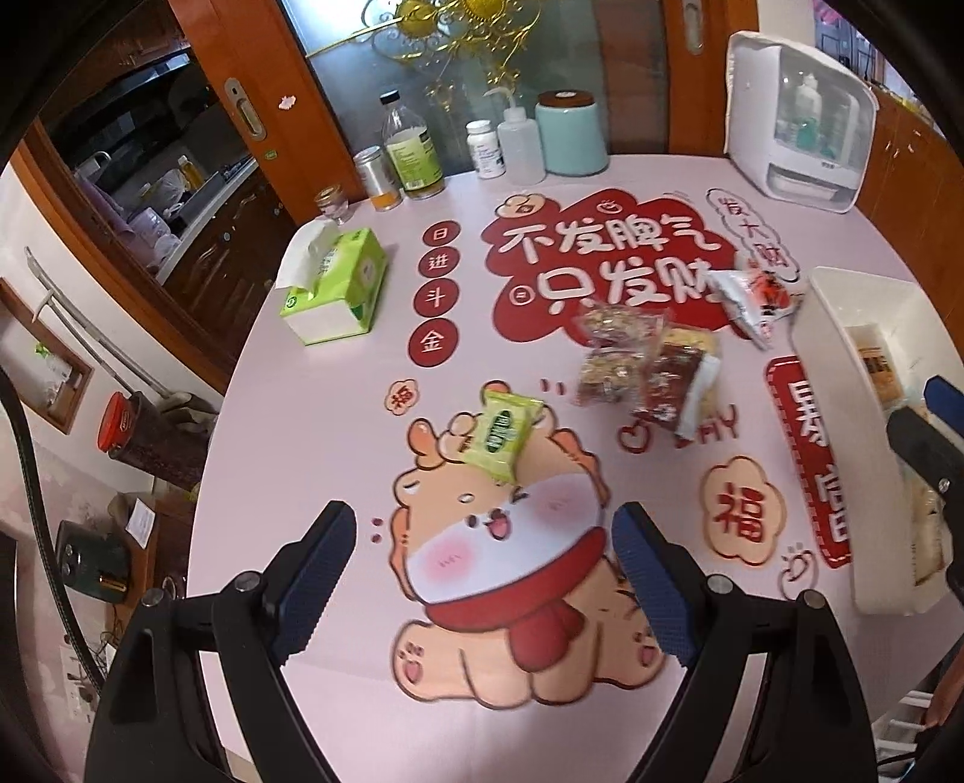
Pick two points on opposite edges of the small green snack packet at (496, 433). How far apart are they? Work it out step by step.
Actual size ≈ 4.1 cm
Edge pixels: (475, 427), (524, 443)
Size in pixels = √((524 - 475)² + (443 - 427)²) = 52 px
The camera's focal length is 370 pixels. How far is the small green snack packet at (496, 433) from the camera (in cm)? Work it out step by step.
Depth = focal length × actual size / size in pixels = 370 × 4.1 / 52 = 29.2 cm
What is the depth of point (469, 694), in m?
0.211
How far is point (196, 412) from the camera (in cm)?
113.8
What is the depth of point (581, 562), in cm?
24.5
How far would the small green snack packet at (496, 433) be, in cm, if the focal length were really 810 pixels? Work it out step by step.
Depth = focal length × actual size / size in pixels = 810 × 4.1 / 52 = 63.9 cm
